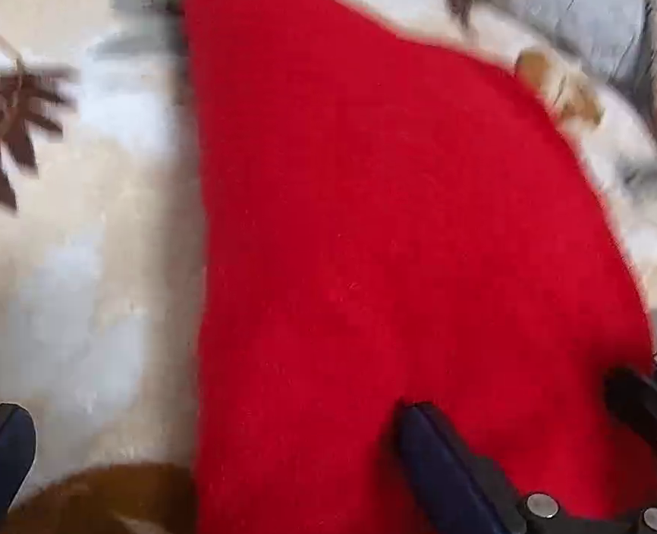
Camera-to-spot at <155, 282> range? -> Approx. 5.5 in.
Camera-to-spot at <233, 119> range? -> Approx. 5.6 in.
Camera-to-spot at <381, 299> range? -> Approx. 4.6 in.
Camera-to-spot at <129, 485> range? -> Approx. 4.2 in.
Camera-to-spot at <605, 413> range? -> Approx. 6.0 in.
